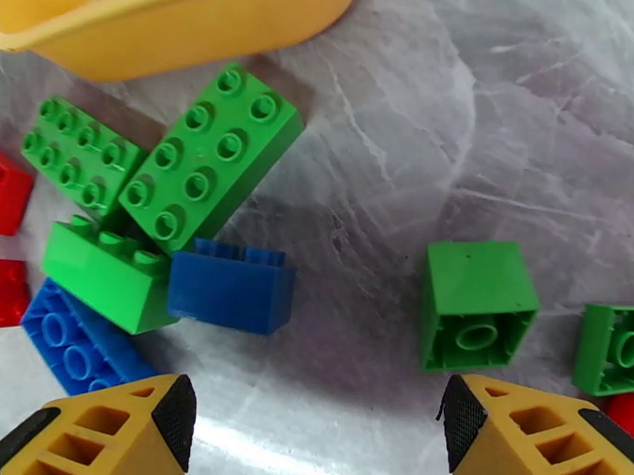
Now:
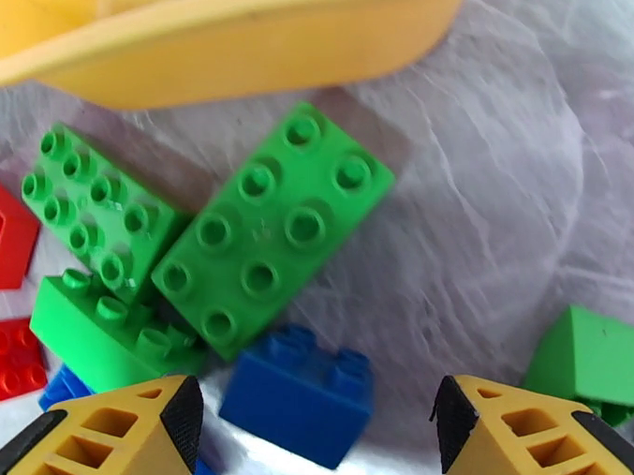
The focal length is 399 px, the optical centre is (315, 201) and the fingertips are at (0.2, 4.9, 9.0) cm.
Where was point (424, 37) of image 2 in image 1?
[328, 8]
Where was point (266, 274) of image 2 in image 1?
[201, 184]
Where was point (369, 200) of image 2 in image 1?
[276, 126]
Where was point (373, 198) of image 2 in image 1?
[279, 124]
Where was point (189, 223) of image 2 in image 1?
[148, 154]
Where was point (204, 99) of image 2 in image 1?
[164, 69]
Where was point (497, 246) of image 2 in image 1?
[395, 172]
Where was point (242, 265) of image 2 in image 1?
[183, 179]
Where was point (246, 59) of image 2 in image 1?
[188, 31]
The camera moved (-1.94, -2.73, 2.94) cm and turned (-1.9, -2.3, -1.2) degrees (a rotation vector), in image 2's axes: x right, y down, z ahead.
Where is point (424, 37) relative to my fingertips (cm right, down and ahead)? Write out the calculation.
Same point in image 1: (328, 8)
Lens distortion: too large to triangulate
Depth: about 9.5 cm
Right of the camera: about 2.9 cm
Down from the camera: about -4.3 cm
From the fingertips = (right, down, depth) - fingertips = (2.9, -4.3, 9.5) - (0.2, 4.9, 9.0) = (2.7, -9.2, 0.5) cm
Would closing now pinch that exact spot? no
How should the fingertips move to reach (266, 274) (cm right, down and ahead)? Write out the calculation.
Same point in image 1: (201, 184)
Lens distortion: small
Corrected for the turn = (201, 184) rotated by (1.9, 2.3, 1.2) degrees = (218, 169)
Disparity in y = 169 - 274 = -105 px
Pixels from centre = 169 - 201 = -32 px
Depth = (focal length * move down - pixels from centre * move ahead) / disparity = (399 * (-2.73) - (-32) * 2.94) / (-105) = (-1089.27 - (-94.08)) / (-105) = -995.19 / (-105) = 9.5 cm
Right of the camera = (x - centre x) * depth / focal length = (266 - 315) * 9.5 / 399 = -1.2 cm
Down from the camera = (y - centre y) * depth / focal length = (274 - 201) * 9.5 / 399 = 1.7 cm
From the fingertips = (right, down, depth) - fingertips = (-1.2, 1.7, 9.5) - (0.2, 4.9, 9.0) = (-1.4, -3.2, 0.5) cm
Would closing now pinch that exact spot? no
